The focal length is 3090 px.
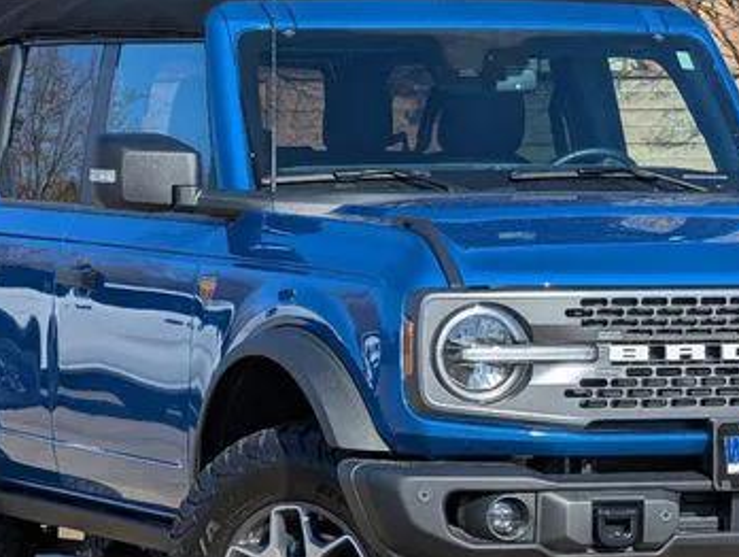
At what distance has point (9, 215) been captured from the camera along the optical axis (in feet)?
30.1

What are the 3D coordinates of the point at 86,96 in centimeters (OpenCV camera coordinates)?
(-83, -53, 907)

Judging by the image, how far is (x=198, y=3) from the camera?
333 inches

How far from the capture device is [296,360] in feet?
23.6

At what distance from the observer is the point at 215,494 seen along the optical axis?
24.4 feet

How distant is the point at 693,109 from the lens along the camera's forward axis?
8.85 metres

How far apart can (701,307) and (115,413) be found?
1955mm

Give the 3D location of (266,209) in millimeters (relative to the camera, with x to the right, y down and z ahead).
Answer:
(-258, -173, 7778)

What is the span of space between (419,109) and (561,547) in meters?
1.94

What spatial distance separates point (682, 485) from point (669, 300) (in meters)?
0.42

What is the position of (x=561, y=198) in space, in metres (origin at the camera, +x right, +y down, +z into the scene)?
(0.49, -0.20, 7.86)

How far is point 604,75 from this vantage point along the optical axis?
8.69 meters

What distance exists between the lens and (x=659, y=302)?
697 cm

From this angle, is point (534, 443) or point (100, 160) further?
point (100, 160)

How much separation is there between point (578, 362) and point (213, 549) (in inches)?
42.4

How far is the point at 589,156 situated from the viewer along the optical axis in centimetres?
840

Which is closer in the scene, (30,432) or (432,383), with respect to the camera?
(432,383)

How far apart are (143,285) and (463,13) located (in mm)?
1217

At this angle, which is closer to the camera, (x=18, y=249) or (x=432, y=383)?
(x=432, y=383)

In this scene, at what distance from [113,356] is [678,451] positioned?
193 cm

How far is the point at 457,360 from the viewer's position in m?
6.86
